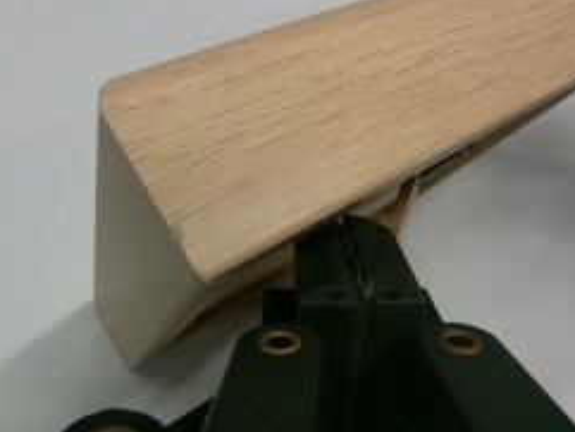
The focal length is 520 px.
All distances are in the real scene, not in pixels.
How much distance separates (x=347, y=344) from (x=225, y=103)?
1.54 inches

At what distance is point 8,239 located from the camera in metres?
0.190

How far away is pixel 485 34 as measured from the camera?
0.256 feet

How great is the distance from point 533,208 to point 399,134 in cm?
17.7

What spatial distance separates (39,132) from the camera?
0.745 feet

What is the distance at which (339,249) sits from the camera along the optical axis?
0.304ft

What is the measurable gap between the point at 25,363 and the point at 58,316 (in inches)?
0.73

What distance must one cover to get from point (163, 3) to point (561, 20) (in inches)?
10.48

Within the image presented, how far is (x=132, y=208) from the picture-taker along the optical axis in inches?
2.72

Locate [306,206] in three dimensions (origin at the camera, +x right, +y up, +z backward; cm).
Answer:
(0.2, 0.1, -6.4)

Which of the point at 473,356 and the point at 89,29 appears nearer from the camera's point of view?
the point at 473,356

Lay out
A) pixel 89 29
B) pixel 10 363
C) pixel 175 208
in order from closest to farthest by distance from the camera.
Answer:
pixel 175 208
pixel 10 363
pixel 89 29

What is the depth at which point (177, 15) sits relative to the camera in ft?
0.982

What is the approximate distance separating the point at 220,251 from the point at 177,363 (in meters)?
0.117

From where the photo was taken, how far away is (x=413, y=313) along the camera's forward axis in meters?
0.076

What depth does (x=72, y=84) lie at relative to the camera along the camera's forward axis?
25.1 centimetres

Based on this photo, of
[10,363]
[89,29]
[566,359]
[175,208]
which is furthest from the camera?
[89,29]

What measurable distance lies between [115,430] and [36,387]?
0.116 m

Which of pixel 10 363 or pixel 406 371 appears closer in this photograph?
pixel 406 371

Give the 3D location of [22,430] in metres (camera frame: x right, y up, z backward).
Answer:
(-0.077, -0.063, -0.147)

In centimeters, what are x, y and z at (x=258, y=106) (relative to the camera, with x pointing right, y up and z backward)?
(-0.4, 1.4, -6.7)

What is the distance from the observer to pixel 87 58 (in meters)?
0.265
